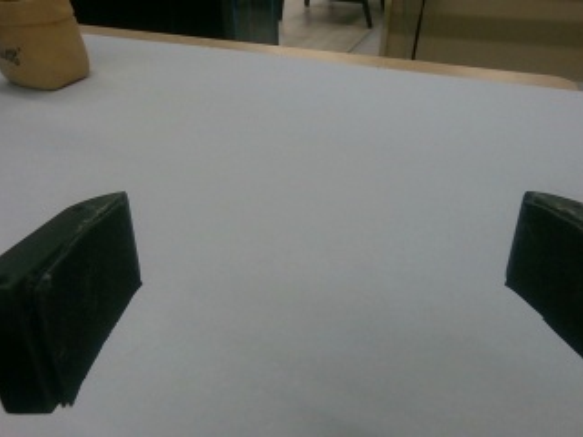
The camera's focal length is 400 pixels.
The distance from the camera to point (x=90, y=233) is 0.07m.
Going straight from point (x=449, y=397) to point (x=90, y=233) covers 0.13m.
The range from the camera to point (x=532, y=252) is 0.09m.
In terms of distance to the camera, between point (x=556, y=392) and point (x=511, y=93) the larger belongs to point (x=511, y=93).
Of the two, point (x=148, y=277) and point (x=325, y=90), the one nearest the camera is point (x=148, y=277).
